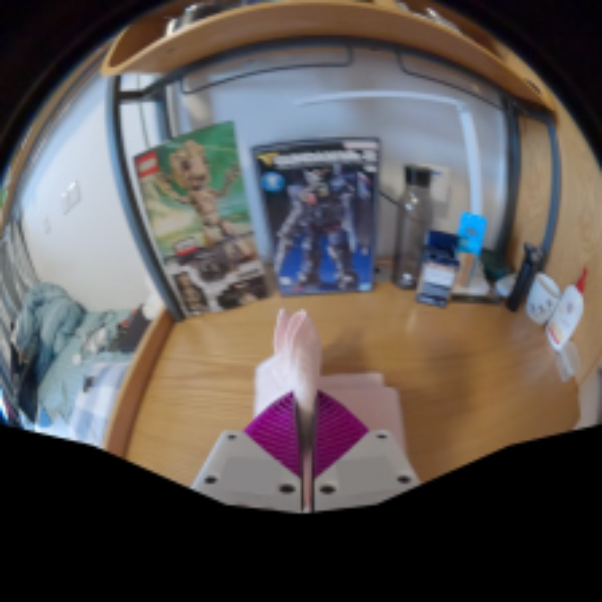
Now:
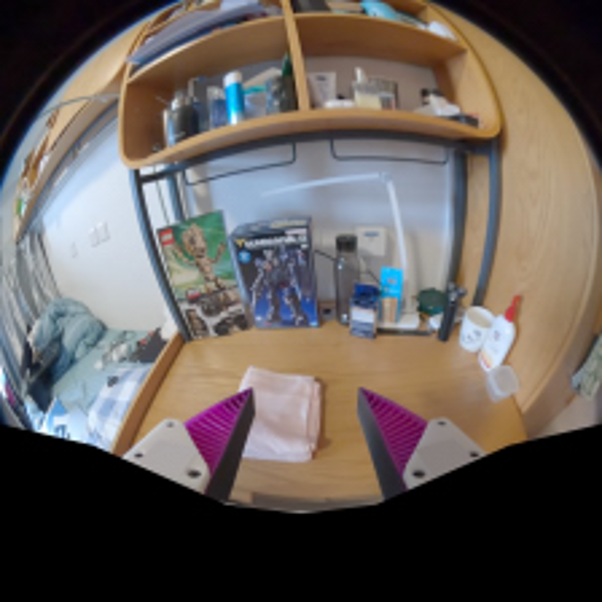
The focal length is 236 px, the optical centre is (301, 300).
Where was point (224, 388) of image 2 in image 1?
[246, 396]
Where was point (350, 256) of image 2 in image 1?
[423, 193]
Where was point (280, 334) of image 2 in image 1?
[316, 303]
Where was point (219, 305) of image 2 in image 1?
[224, 262]
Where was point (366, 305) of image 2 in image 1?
[446, 260]
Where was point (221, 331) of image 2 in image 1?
[228, 303]
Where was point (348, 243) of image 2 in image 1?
[420, 174]
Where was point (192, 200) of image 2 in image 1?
[186, 127]
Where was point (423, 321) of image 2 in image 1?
[491, 286]
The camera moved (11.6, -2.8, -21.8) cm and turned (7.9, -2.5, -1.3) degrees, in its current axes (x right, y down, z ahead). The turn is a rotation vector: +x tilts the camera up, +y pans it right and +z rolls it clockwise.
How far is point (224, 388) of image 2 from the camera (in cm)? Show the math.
Match in image 1: (246, 396)
Lens distortion: too large to triangulate
Estimated depth: about 53.1 cm
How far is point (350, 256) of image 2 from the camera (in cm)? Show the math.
Match in image 1: (423, 193)
Lens distortion: too large to triangulate
Estimated depth: about 58.0 cm
